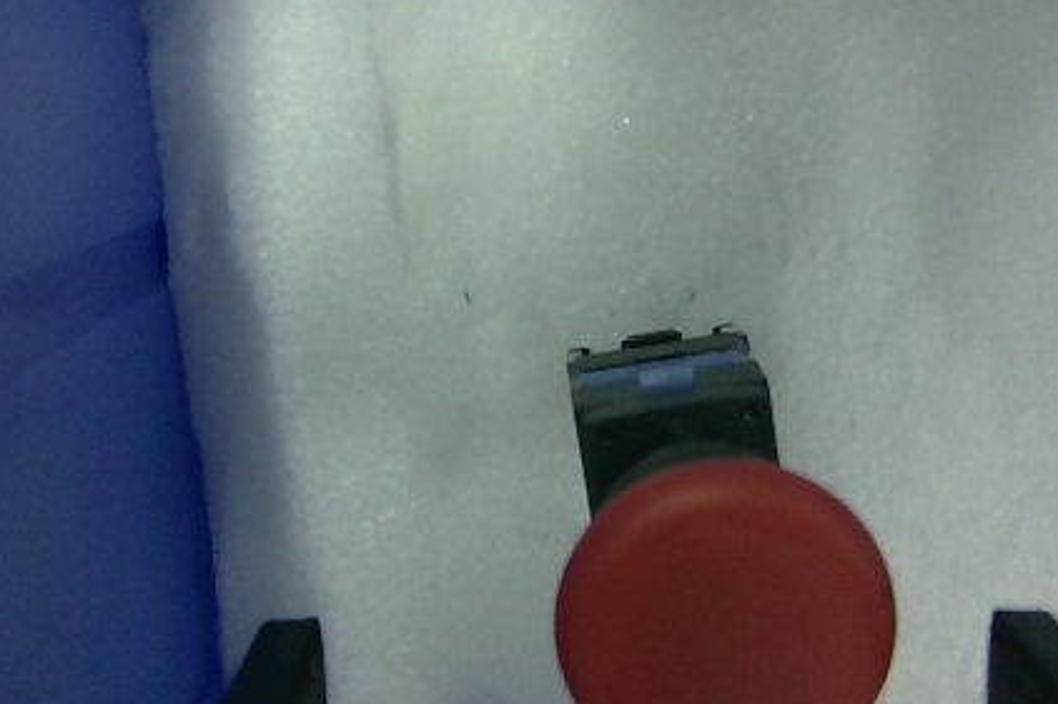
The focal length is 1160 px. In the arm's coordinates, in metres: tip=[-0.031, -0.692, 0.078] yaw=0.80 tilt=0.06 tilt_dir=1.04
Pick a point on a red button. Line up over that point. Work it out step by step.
Red button: at (728, 615)
Going straight down, the gripper lands at: (648, 654)
Gap right in the picture ≈ 0.005 m
Gap up in the picture ≈ 0.020 m
Picture right, in the arm's axes = (cos(yaw), sin(yaw)) = (cos(0.80), sin(0.80)) = (0.697, 0.717)
Picture up, in the arm's axes = (-sin(yaw), cos(yaw)) = (-0.717, 0.697)
Move = gap right · picture right + gap up · picture up = 0.005 · (0.697, 0.717) + 0.020 · (-0.717, 0.697) = (-0.011, 0.018) m
Goal = tip + move = (-0.031, -0.692) + (-0.011, 0.018) = (-0.042, -0.674) m
Distance to move = √((-0.011)² + 0.018²) = 0.021 m
Lined up before the move (within 0.02 m)? 0.021 ≥ 0.02, so no
